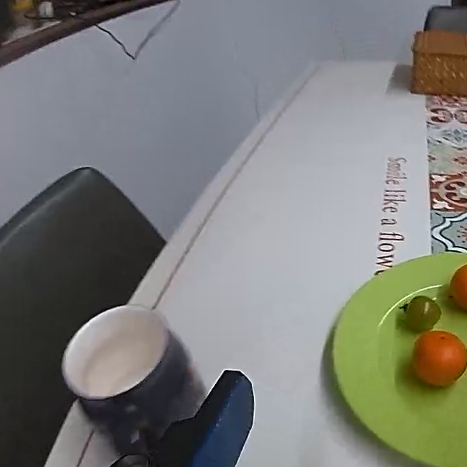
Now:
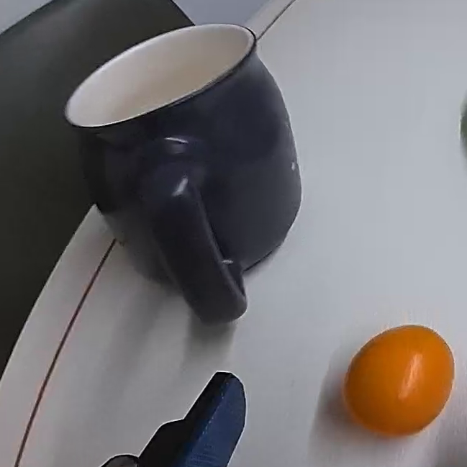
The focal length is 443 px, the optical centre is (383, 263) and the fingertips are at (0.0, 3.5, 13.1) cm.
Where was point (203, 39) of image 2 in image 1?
[139, 327]
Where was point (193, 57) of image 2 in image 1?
[135, 347]
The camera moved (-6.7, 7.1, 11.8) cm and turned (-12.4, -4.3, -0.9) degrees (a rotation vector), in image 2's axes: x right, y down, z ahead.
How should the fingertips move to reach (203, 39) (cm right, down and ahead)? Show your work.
Match in image 1: (139, 327)
Lens distortion: too large to triangulate
Estimated depth ~ 15.7 cm
Right of the camera ~ -7.5 cm
Down from the camera ~ -9.3 cm
From the fingertips = (right, down, depth) - fingertips = (-7.5, -9.3, 15.7) - (0.0, 3.5, 13.1) = (-7.5, -12.8, 2.6) cm
Between the fingers? no
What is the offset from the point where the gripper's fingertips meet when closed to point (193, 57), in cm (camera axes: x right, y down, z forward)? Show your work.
Match in image 1: (135, 347)
Lens distortion: too large to triangulate
Estimated depth ~ 15.7 cm
Right of the camera ~ -7.9 cm
Down from the camera ~ -8.5 cm
From the fingertips = (right, down, depth) - fingertips = (-7.9, -8.5, 15.7) - (0.0, 3.5, 13.1) = (-7.9, -12.0, 2.6) cm
Between the fingers? no
